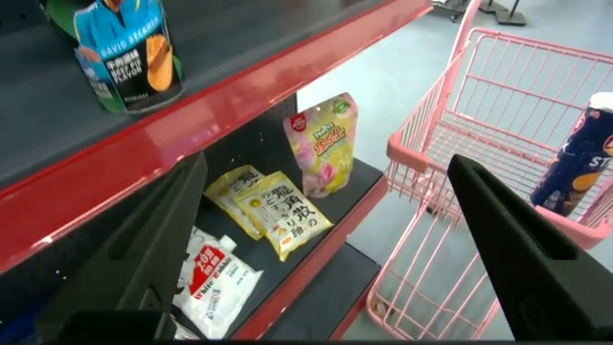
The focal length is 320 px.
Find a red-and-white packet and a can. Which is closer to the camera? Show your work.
Red-and-white packet: pixel (217, 279), depth ≈ 54.0 cm
Can: pixel (113, 30), depth ≈ 19.1 cm
Depths: 19.1 < 54.0
Answer: can
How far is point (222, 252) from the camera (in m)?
0.57
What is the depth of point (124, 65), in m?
0.20
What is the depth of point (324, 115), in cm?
63.3
